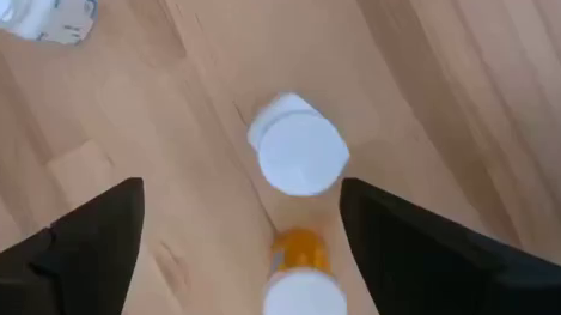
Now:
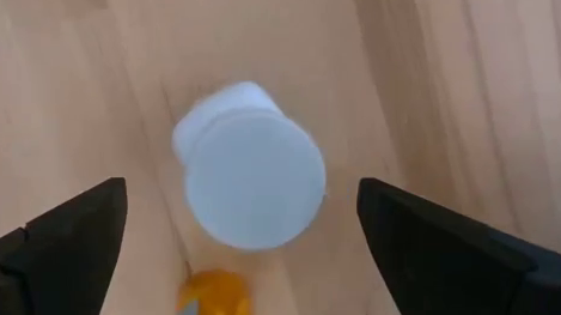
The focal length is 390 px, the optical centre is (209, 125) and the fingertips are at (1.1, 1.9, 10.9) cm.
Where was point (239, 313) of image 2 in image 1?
[317, 256]
